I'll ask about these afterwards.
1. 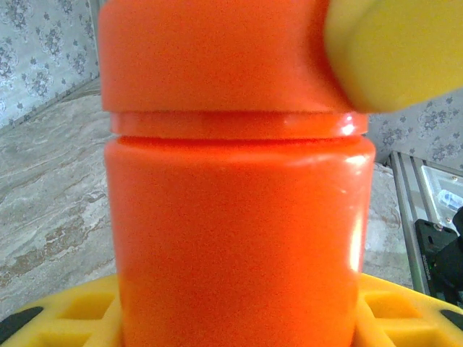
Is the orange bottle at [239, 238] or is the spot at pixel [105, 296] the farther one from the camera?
spot at pixel [105, 296]
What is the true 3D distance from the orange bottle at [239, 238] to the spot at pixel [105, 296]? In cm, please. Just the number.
4.5
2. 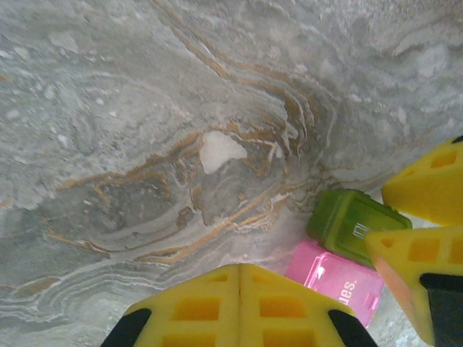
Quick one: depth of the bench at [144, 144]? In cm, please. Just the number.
12.2
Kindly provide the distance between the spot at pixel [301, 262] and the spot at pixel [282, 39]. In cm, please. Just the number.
10.7
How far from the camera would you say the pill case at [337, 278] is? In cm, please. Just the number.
12.6
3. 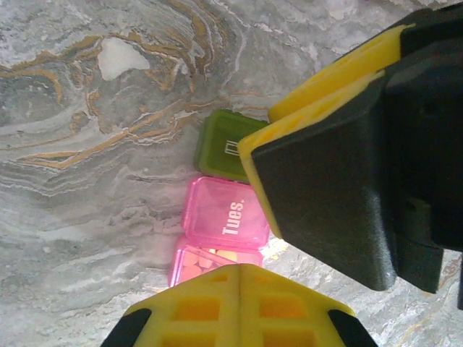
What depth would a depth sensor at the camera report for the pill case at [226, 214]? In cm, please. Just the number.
12.6
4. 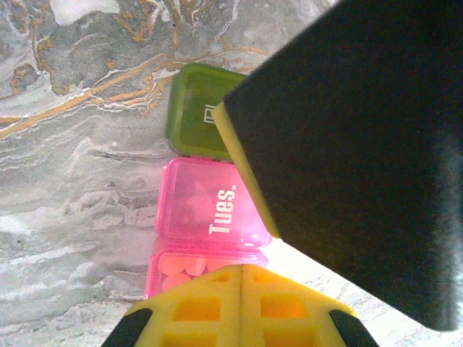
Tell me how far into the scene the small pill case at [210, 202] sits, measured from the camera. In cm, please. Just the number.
9.3
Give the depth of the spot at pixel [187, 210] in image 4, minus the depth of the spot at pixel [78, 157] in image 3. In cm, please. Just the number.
-3.2
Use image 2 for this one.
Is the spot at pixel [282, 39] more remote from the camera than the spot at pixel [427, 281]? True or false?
True
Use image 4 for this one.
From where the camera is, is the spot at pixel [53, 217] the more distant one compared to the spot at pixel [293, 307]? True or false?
True
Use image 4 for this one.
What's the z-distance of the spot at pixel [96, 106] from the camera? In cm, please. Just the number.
10.1
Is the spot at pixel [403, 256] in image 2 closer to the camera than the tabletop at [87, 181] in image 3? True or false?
True
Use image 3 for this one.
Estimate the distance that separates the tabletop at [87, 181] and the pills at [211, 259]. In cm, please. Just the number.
6.7
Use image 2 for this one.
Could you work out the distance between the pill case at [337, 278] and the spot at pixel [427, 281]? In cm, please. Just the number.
4.5
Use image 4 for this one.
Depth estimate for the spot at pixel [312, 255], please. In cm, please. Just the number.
6.1
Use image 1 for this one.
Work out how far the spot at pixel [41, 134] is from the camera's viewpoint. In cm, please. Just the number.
50.3
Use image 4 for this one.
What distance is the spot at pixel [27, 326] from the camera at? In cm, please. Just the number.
9.7
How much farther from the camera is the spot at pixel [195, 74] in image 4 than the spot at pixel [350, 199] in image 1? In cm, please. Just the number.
4.0
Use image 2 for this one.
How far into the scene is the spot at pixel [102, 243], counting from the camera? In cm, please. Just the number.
12.0
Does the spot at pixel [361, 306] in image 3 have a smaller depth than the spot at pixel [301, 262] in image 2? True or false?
False
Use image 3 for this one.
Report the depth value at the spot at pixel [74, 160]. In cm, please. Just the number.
12.3
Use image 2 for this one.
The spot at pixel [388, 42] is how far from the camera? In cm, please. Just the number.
15.1
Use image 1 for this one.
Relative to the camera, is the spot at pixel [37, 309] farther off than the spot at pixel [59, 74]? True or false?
False
